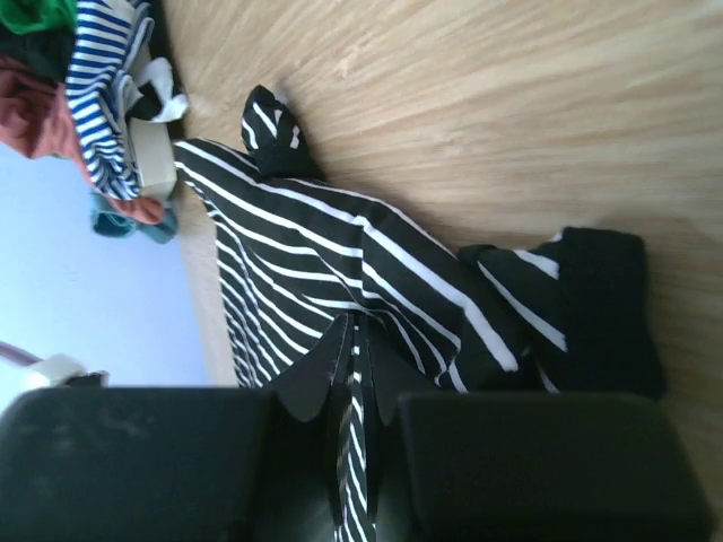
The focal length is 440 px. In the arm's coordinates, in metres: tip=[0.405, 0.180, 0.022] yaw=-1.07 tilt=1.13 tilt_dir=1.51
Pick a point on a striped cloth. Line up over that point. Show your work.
Striped cloth: at (312, 251)
Going straight down, the gripper lands at: (377, 318)
Error right in the image ≈ -0.011 m
Error up in the image ≈ 0.024 m
Image right, in the arm's axes = (cos(yaw), sin(yaw)) = (cos(-1.07), sin(-1.07)) = (0.480, -0.877)
Image up, in the arm's axes = (-sin(yaw), cos(yaw)) = (0.877, 0.480)
Move = error right · image right + error up · image up = -0.011 · (0.480, -0.877) + 0.024 · (0.877, 0.480) = (0.016, 0.021) m
New position = tip + move = (0.405, 0.180) + (0.016, 0.021) = (0.421, 0.201) m
Distance to move = √(0.016² + 0.021²) = 0.026 m
Already lined up (within 0.02 m)? 0.026 ≥ 0.02, so no
